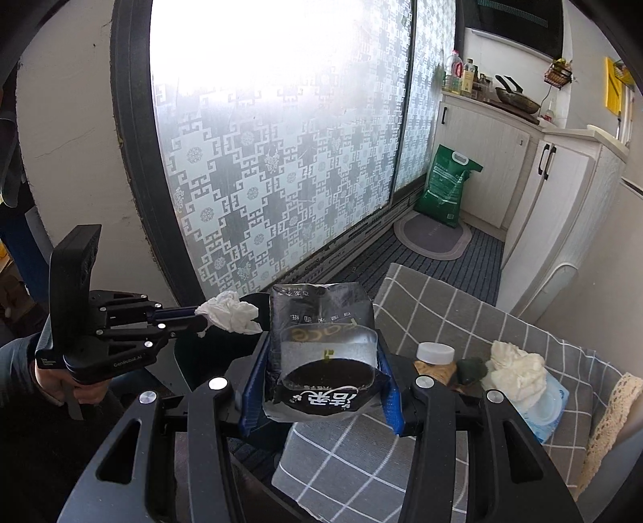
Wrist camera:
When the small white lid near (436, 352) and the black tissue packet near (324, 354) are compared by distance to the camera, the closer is the black tissue packet.
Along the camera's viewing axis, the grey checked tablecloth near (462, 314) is 21.1 cm out.
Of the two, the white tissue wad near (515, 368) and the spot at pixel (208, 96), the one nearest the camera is the white tissue wad near (515, 368).
